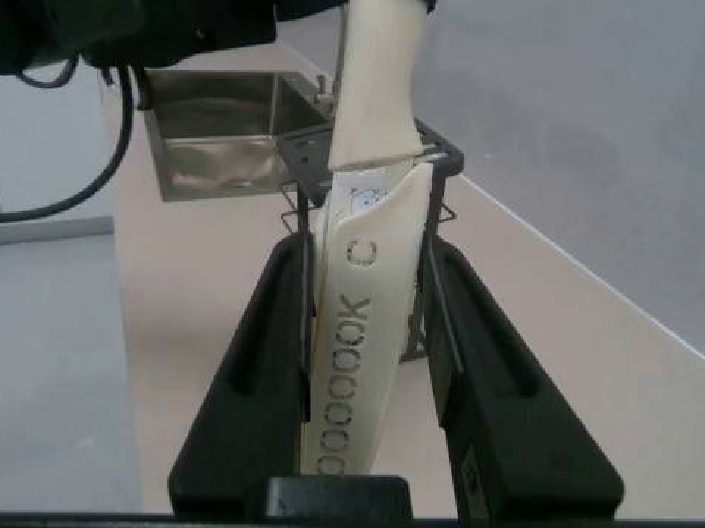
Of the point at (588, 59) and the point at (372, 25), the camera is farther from the point at (588, 59).
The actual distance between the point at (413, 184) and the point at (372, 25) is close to 4 cm.
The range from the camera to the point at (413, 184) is 11 cm.
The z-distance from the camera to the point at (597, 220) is 64 cm.
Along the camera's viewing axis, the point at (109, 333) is 151 cm out.
